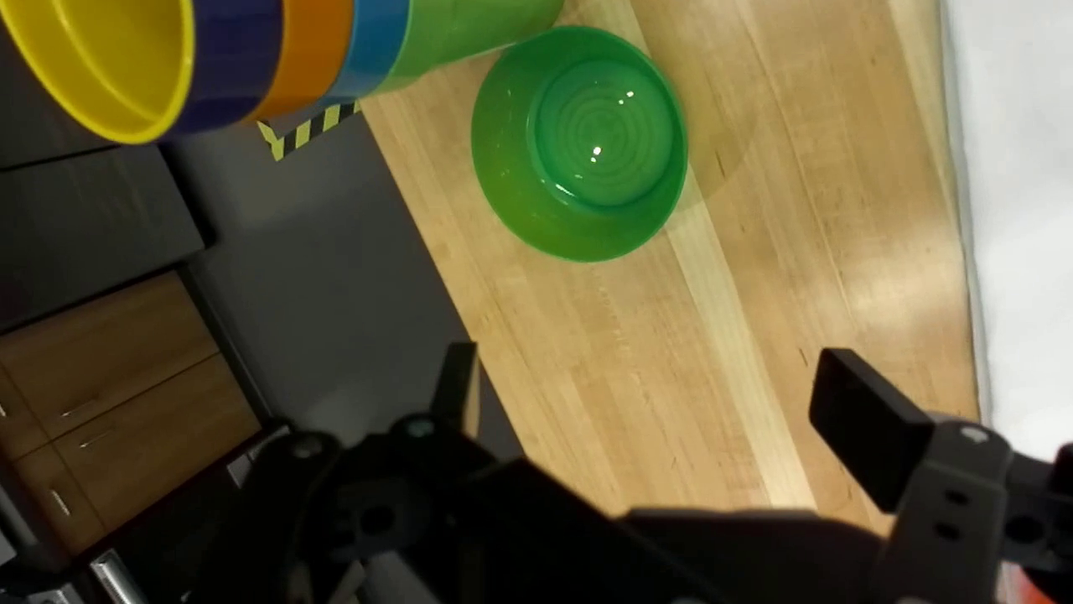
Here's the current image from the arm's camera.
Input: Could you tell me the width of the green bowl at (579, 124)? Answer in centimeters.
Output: 11.6 centimeters
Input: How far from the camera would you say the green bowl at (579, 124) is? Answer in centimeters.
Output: 35.8 centimeters
